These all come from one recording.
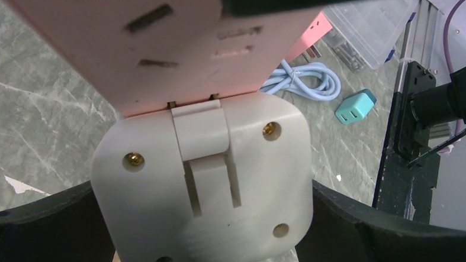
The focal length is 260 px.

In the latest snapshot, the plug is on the right.
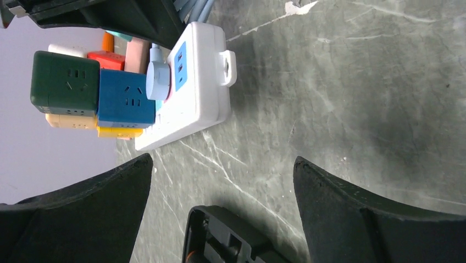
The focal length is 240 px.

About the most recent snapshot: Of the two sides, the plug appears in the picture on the left.
